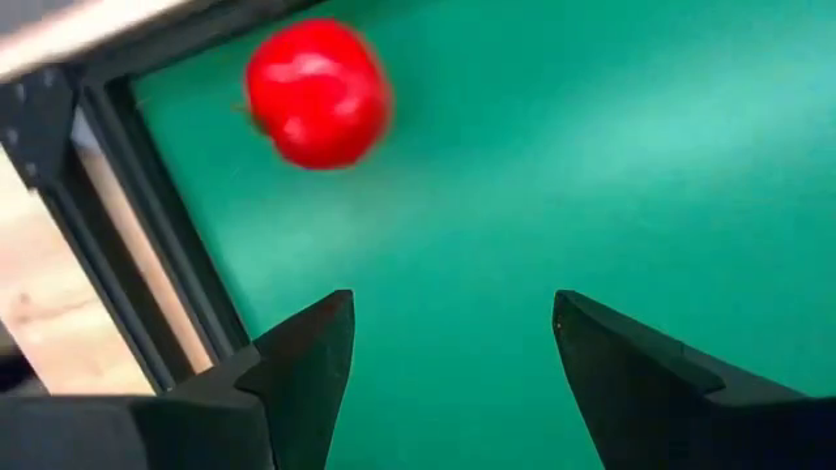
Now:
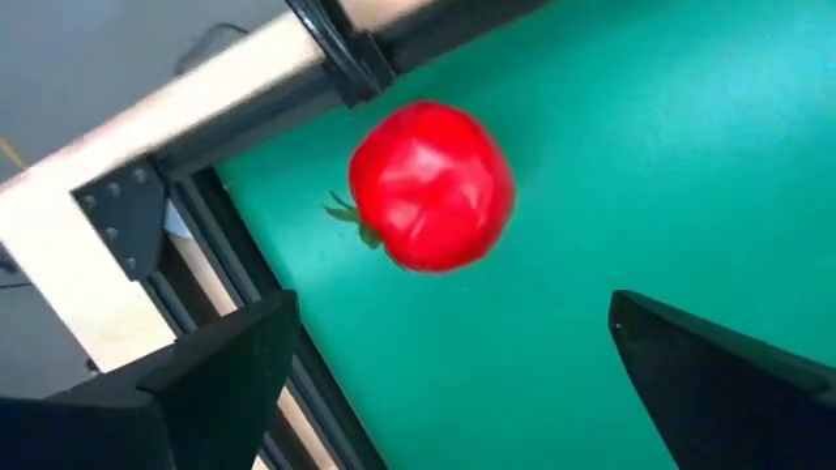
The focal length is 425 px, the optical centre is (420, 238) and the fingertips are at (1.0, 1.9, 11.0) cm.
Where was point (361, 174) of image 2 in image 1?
[255, 73]
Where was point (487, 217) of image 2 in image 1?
[364, 118]
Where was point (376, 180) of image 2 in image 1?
[266, 75]
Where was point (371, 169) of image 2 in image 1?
[263, 66]
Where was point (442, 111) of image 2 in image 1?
[329, 25]
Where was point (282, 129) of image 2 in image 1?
[193, 45]
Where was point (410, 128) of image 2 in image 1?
[299, 35]
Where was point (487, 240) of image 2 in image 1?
[364, 142]
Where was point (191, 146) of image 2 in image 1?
[104, 56]
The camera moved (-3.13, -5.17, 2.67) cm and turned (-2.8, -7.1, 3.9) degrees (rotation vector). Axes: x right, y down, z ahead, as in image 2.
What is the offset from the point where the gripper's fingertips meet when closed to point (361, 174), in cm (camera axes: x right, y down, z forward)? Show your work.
Same point in image 1: (255, 73)
Lens distortion: small
Without the rotation = (255, 73) rotated by (2.8, 7.1, -3.9) degrees = (299, 66)
Parallax in y = 66 - 174 = -108 px
Pixels from centre = 66 - 238 = -172 px
Depth = (focal length · move down - pixels from centre · move ahead) / parallax = (425 · (-5.17) - (-172) · 2.67) / (-108) = (-2197.25 - (-459.24)) / (-108) = -1738.01 / (-108) = 16.1 cm
Right of the camera = (x - centre x) · depth / focal length = (361 - 420) · 16.1 / 425 = -2.2 cm
Down from the camera = (y - centre y) · depth / focal length = (174 - 238) · 16.1 / 425 = -2.4 cm
Offset = (right, down, depth) - fingertips = (-2.2, -2.4, 16.1) - (1.0, 1.9, 11.0) = (-3.2, -4.3, 5.1) cm
Would the fingertips close on that exact spot? no
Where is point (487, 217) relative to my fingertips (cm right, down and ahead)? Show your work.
Same point in image 1: (364, 118)
Lens distortion: small
Without the rotation = (364, 118) rotated by (2.8, 7.1, -3.9) degrees = (408, 99)
Parallax in y = 99 - 217 = -118 px
Pixels from centre = 99 - 238 = -139 px
Depth = (focal length · move down - pixels from centre · move ahead) / parallax = (425 · (-5.17) - (-139) · 2.67) / (-118) = (-2197.25 - (-371.13)) / (-118) = -1826.12 / (-118) = 15.5 cm
Right of the camera = (x - centre x) · depth / focal length = (487 - 420) · 15.5 / 425 = 2.4 cm
Down from the camera = (y - centre y) · depth / focal length = (217 - 238) · 15.5 / 425 = -0.8 cm
Offset = (right, down, depth) - fingertips = (2.4, -0.8, 15.5) - (1.0, 1.9, 11.0) = (1.4, -2.7, 4.5) cm
Would the fingertips close on that exact spot? no
